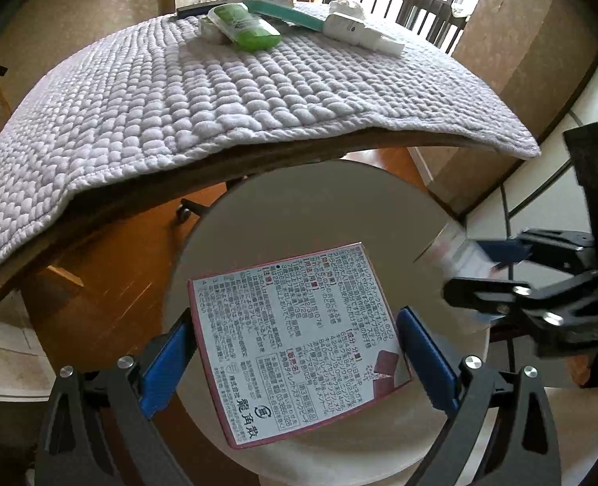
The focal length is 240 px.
The surface at column 339, row 356: less than 200 millimetres from camera?
1. Yes
2. No

1

Find the distance between the surface at column 349, row 295 and the camera.
1. 26 millimetres
2. 99 millimetres
3. 51 millimetres

2

Find the distance between the surface at column 409, row 175 and the camera.
1. 1322 millimetres
2. 904 millimetres

1

